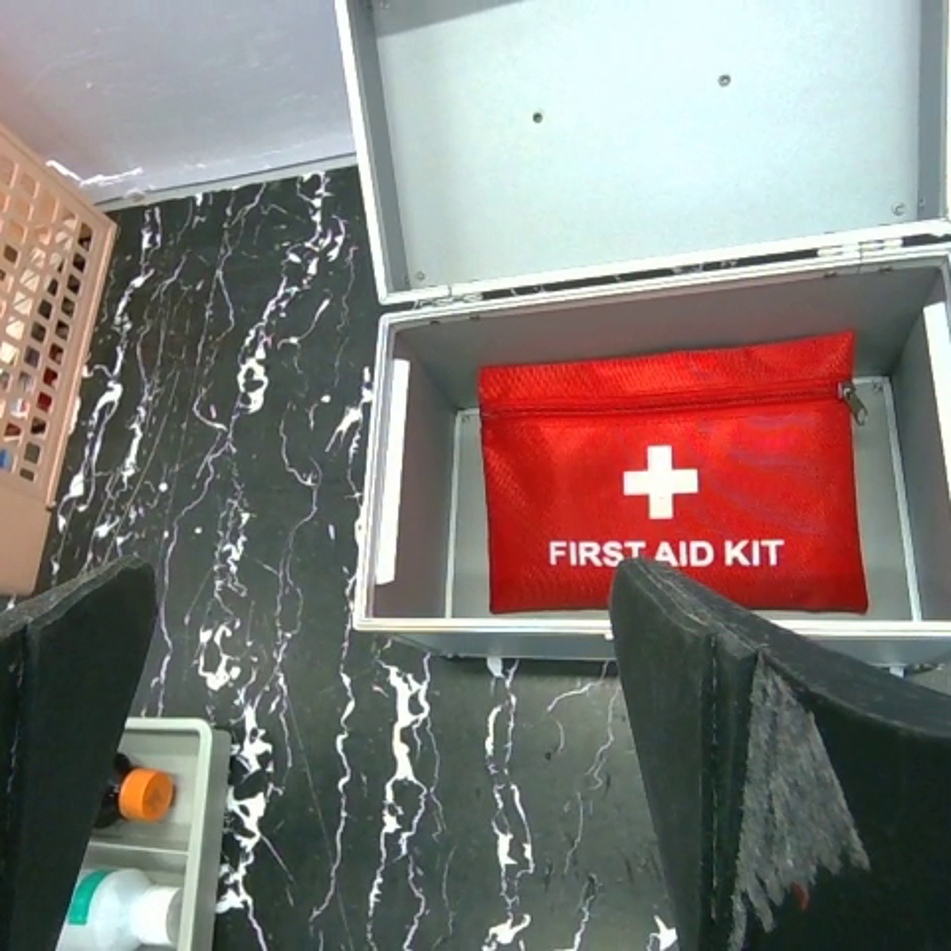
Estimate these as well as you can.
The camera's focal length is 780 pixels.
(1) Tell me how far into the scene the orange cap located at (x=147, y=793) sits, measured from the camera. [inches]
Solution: 17.8 inches
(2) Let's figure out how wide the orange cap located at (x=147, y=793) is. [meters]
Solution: 0.031 meters
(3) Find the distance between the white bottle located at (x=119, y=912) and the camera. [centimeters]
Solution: 42.7 centimeters
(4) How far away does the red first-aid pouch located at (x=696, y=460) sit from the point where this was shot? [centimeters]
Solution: 38.6 centimeters
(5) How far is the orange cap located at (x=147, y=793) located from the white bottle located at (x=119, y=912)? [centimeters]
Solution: 6.2 centimeters
